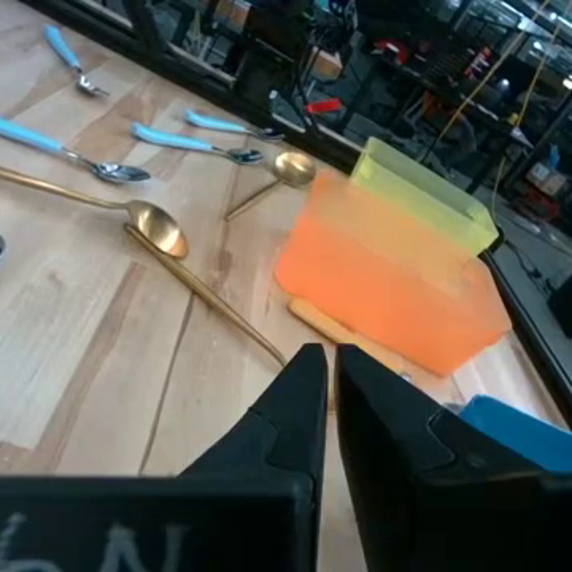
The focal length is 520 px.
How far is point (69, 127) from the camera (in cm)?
38.0
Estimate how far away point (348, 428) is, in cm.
9.0
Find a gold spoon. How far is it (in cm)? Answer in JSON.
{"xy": [154, 223], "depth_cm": 33.3}
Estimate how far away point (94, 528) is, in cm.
3.6
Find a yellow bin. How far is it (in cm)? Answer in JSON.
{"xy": [386, 173], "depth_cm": 59.7}
